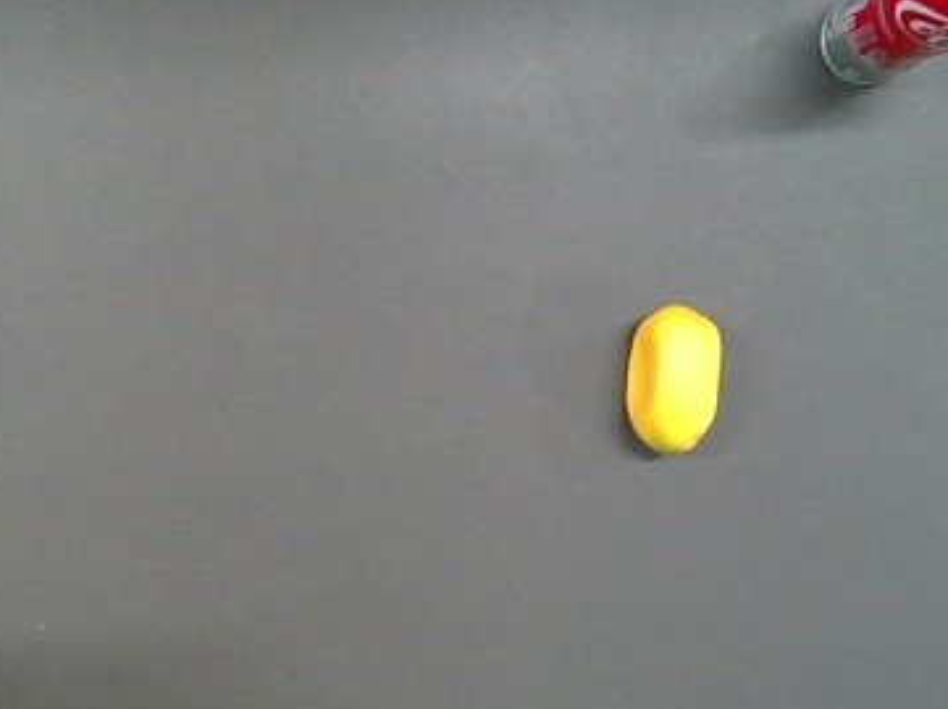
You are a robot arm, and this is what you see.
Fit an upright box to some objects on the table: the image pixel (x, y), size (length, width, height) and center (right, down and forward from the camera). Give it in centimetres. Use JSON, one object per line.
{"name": "yellow oval object", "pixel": [676, 353], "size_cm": [8.1, 4.6, 4.3], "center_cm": [10.9, 1.4, 59.2]}

